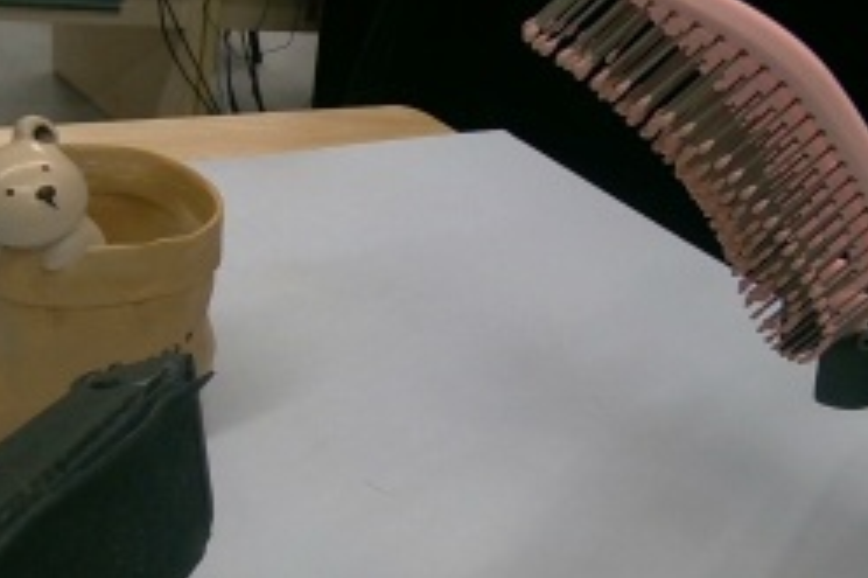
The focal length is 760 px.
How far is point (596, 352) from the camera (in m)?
0.396
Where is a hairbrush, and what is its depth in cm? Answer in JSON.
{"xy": [719, 85], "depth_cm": 15.8}
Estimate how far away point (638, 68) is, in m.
0.162
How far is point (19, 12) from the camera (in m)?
1.269
